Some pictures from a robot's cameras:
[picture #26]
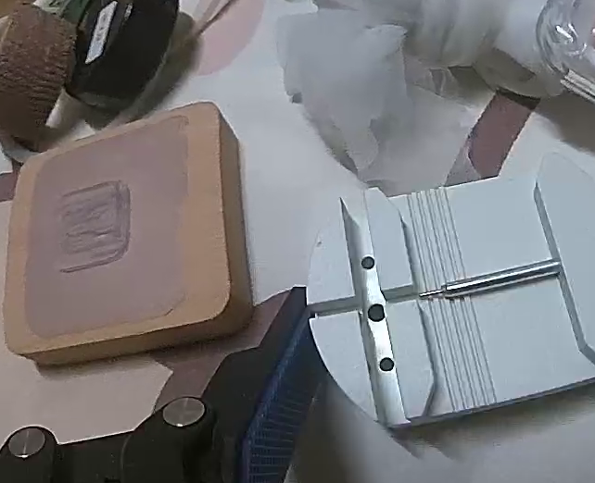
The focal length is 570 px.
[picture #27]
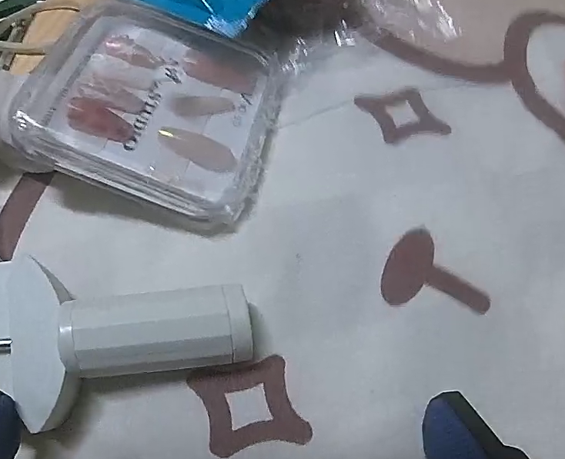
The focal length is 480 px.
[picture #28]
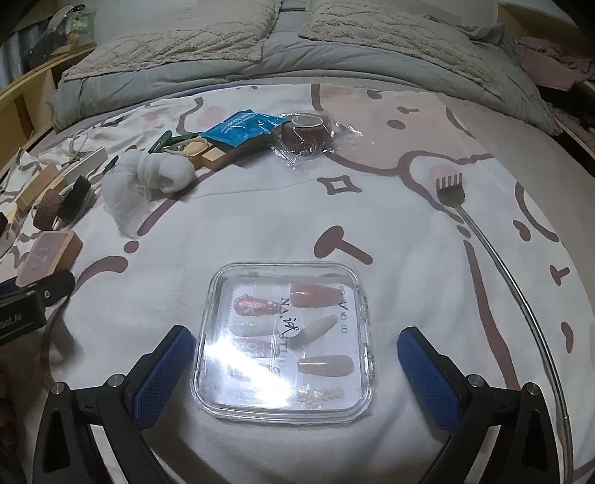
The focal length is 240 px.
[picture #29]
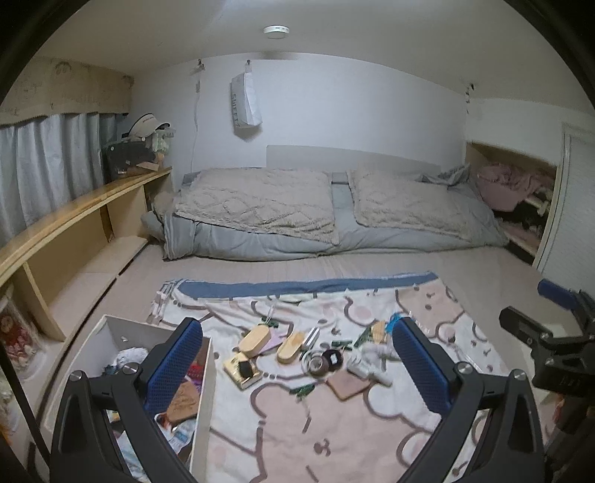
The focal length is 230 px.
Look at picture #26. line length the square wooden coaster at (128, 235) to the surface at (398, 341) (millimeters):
77
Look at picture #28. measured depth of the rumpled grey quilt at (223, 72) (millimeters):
499
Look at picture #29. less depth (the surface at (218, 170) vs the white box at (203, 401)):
white box at (203, 401)
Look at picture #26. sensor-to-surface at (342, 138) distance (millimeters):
136
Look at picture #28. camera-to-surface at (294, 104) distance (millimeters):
282
